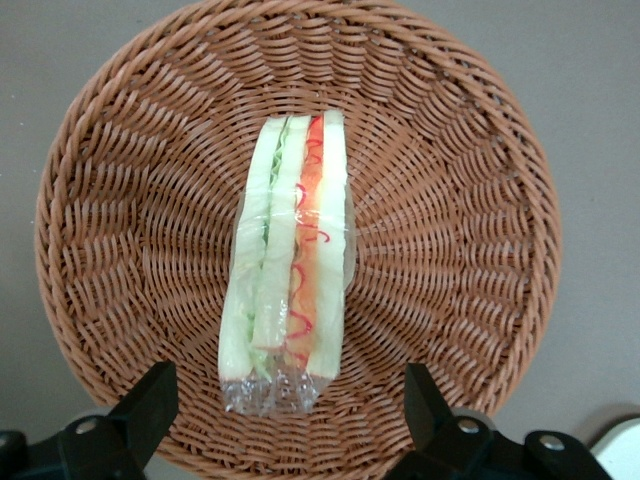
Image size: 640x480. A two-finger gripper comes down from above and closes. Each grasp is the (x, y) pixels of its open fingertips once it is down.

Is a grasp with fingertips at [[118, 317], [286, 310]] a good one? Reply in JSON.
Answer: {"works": false, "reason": "finger_hits_object"}

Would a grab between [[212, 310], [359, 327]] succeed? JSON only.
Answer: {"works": true}

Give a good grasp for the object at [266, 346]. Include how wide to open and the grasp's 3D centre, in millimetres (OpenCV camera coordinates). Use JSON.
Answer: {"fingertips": [[191, 304], [385, 315]], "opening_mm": 84, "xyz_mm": [-15, 28, 168]}

